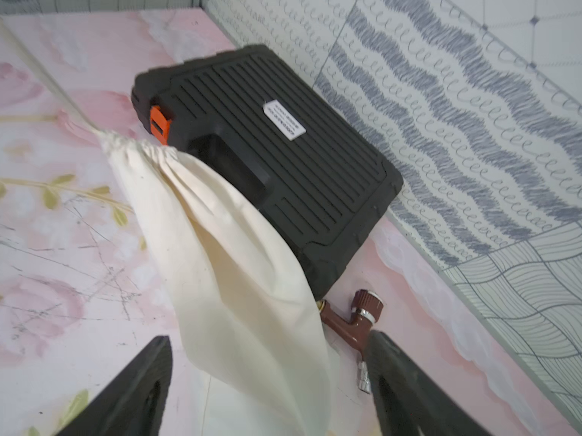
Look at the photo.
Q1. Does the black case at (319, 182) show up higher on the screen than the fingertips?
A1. yes

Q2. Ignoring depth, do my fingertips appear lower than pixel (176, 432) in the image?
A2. no

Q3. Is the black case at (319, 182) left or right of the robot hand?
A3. right

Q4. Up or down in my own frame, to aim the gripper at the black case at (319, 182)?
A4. down

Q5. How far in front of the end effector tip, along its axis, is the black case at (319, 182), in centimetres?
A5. around 26.8 cm

